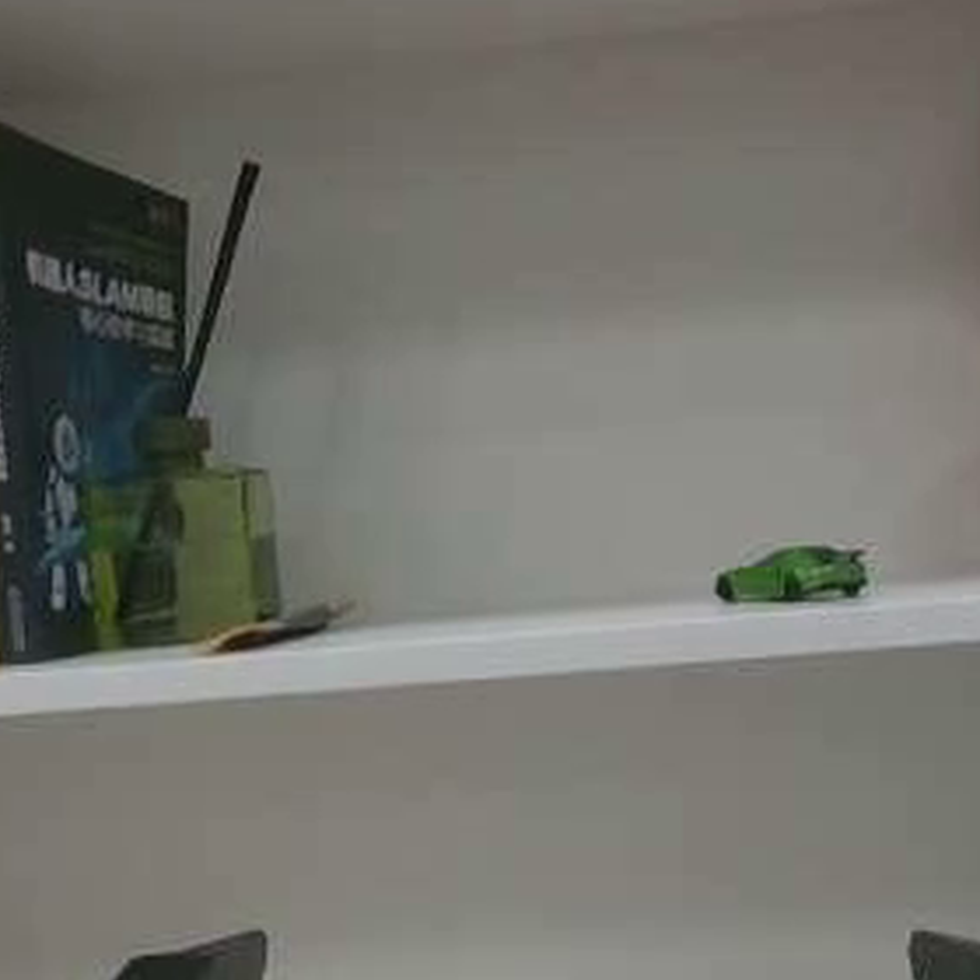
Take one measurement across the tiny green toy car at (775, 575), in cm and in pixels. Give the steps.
Real size ≈ 7.2 cm
Opposite edges: (719, 575), (869, 575)
Size in the image = 869 − 719 = 150 px
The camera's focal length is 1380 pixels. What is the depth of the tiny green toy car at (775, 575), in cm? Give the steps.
Depth = focal length × real size / size in the image = 1380 × 7.2 / 150 = 66.2 cm
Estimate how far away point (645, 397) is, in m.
0.809
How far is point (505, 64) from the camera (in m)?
0.797
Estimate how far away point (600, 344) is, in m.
0.809
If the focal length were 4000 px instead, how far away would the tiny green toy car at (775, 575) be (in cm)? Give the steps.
Depth = focal length × real size / size in the image = 4000 × 7.2 / 150 = 192.0 cm
